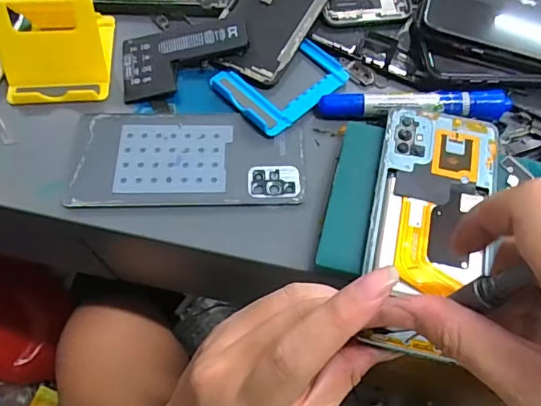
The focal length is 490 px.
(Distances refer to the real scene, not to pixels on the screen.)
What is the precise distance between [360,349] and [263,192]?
12.1 cm

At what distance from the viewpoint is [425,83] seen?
0.36 m

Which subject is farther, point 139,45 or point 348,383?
point 139,45

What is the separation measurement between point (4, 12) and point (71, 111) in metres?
0.07

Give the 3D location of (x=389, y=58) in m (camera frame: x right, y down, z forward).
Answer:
(0.090, -0.109, 0.365)

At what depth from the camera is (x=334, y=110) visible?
34.8 centimetres

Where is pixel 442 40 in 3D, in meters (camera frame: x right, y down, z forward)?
(0.129, -0.122, 0.361)

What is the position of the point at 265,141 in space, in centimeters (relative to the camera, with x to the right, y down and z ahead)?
(-0.3, -4.4, 34.6)

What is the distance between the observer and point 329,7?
38.5cm

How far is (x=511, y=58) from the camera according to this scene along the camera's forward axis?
35.5 centimetres

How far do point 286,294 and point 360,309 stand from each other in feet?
0.21

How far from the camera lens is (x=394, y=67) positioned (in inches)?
14.54

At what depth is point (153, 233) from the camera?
31.5 cm

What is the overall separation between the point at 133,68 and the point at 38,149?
0.09 meters

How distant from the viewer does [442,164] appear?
312mm

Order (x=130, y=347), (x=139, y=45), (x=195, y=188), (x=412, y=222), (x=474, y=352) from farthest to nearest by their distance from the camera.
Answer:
(x=130, y=347)
(x=139, y=45)
(x=195, y=188)
(x=412, y=222)
(x=474, y=352)

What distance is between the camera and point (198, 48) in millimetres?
367

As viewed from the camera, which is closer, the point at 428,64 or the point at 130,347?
the point at 428,64

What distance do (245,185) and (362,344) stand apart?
13.0 centimetres

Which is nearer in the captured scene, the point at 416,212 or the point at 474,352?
the point at 474,352

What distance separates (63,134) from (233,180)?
0.413 ft

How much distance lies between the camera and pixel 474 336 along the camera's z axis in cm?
19.4

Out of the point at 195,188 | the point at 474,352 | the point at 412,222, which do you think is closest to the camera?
the point at 474,352
